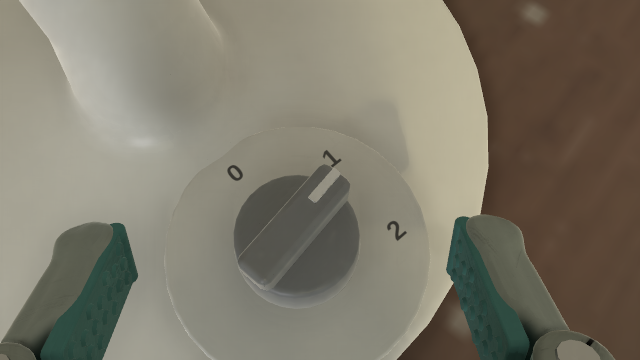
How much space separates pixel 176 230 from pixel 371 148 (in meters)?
0.06

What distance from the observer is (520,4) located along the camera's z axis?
0.691 ft

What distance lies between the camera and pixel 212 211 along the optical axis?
0.468 feet

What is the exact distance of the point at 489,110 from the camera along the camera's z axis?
0.20 metres

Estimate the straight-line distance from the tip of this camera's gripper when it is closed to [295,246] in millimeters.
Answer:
6

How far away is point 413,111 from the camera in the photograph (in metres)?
0.17

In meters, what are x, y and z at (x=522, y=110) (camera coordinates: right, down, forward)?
(0.074, -0.025, 0.195)

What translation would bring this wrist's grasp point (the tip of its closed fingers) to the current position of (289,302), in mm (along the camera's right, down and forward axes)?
(-1, 15, 7)

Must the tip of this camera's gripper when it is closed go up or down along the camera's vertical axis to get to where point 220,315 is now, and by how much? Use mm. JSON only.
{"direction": "down", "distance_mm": 20}

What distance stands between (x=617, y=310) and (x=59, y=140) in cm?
17.8

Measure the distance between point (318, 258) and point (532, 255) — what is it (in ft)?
0.29

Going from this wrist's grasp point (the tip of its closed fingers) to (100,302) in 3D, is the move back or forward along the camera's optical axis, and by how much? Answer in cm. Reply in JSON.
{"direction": "back", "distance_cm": 1.9}

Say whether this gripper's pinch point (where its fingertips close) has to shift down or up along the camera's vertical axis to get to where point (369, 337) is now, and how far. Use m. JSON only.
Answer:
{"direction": "down", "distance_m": 0.025}

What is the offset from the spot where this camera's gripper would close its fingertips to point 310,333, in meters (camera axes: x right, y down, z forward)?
(0.004, 0.024, 0.013)

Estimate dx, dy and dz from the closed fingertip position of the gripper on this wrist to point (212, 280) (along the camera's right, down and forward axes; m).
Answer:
(-0.021, 0.012, 0.017)

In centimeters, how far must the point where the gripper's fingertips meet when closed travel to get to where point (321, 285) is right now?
1.2

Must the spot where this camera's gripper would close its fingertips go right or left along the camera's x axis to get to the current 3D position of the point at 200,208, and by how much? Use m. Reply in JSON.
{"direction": "left", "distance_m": 0.026}

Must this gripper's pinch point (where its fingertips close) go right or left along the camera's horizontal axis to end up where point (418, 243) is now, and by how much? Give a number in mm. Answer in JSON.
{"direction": "right", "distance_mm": 32}

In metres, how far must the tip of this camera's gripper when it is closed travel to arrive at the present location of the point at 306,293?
0.01

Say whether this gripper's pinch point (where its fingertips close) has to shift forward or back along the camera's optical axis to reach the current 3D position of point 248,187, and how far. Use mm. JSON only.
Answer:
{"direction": "forward", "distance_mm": 26}
